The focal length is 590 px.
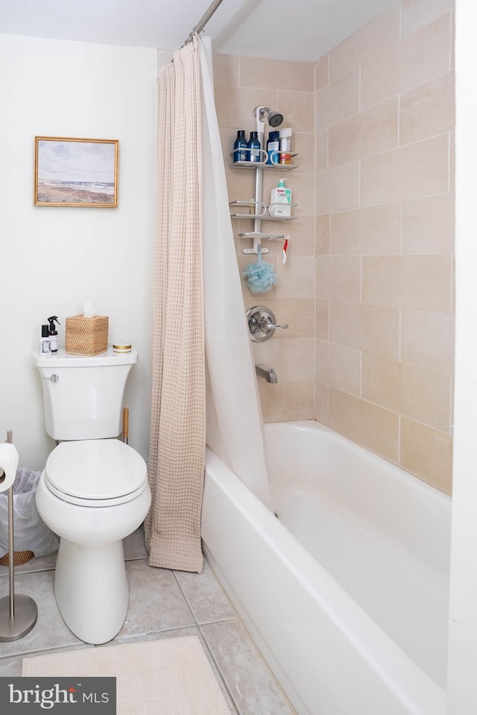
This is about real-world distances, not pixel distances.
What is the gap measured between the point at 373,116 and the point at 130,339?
57.6 inches

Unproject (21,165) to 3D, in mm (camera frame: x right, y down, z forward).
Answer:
(-956, -846, 2609)

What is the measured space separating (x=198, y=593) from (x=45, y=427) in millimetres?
998

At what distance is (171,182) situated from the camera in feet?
8.03

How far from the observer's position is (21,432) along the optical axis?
2742 mm

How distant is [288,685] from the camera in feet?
5.61

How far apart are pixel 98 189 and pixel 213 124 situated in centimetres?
70

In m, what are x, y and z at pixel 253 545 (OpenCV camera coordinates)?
(0.05, 0.61, 1.92)

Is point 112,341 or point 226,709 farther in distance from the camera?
point 112,341

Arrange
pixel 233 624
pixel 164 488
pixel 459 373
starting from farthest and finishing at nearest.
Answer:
pixel 164 488, pixel 233 624, pixel 459 373

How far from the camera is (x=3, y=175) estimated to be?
8.52 feet

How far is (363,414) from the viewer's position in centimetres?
261

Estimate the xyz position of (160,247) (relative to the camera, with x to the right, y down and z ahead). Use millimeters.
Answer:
(-337, -474, 2566)

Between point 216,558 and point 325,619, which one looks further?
point 216,558

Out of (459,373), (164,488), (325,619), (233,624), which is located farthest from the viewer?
(164,488)

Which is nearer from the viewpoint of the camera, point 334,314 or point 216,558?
point 216,558

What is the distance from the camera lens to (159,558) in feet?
8.14

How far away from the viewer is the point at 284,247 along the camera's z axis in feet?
9.48

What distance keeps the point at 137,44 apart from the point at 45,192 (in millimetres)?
782

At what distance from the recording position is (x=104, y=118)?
269cm

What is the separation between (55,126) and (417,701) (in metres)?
2.53

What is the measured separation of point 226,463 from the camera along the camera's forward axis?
2.48 meters

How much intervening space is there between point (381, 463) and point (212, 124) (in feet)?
4.88
